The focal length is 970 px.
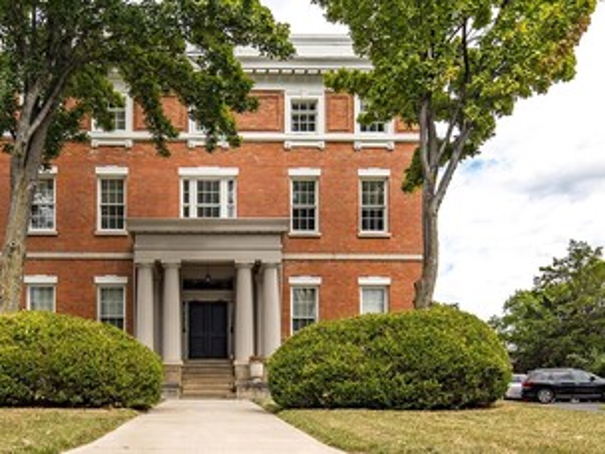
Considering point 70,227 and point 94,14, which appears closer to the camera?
point 94,14

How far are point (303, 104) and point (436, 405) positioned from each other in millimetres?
14860

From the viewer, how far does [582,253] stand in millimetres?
43612

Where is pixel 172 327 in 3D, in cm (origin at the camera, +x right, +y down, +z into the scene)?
(-367, 283, 2716)

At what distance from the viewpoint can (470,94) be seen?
2214cm

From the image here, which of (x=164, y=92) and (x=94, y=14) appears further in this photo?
(x=164, y=92)

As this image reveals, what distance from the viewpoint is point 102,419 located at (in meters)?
14.5

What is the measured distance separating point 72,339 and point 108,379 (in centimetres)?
99

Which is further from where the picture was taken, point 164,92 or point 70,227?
point 70,227

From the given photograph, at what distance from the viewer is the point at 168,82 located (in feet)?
75.5

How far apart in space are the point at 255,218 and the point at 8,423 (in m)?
16.7

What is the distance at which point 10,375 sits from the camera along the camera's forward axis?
56.0ft

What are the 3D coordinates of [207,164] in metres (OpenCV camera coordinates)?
(-2.98, -1.98, 30.54)

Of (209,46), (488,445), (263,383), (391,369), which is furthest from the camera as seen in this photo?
(263,383)

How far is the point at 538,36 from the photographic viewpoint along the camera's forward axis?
69.8 feet

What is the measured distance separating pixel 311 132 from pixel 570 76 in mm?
10186

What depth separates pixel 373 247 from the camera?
30.9 metres

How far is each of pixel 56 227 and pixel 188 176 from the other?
440 centimetres

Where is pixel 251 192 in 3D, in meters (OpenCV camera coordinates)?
(-1.60, -1.10, 30.58)

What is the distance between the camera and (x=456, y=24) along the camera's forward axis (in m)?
21.8

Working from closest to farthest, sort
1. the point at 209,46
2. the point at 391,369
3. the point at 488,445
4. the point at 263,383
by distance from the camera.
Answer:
the point at 488,445, the point at 391,369, the point at 209,46, the point at 263,383

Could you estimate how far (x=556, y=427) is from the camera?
1429cm

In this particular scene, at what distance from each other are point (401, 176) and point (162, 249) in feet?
27.2
